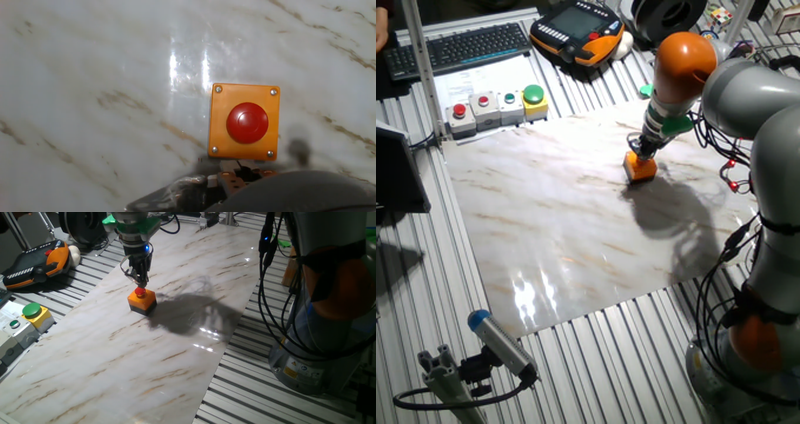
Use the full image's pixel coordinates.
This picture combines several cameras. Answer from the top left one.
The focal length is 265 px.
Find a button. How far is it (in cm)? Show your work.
Pixel: (248, 122)
Endpoints: (226, 122), (268, 122)
Span in the image = 268 − 226 = 42 px
Physical span ≈ 4.1 cm
Depth = focal length × physical span / span in the image = 265 × 4.1 / 42 = 25.9 cm
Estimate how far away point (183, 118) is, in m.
0.35
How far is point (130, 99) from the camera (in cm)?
35.6
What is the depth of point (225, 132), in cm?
28.6
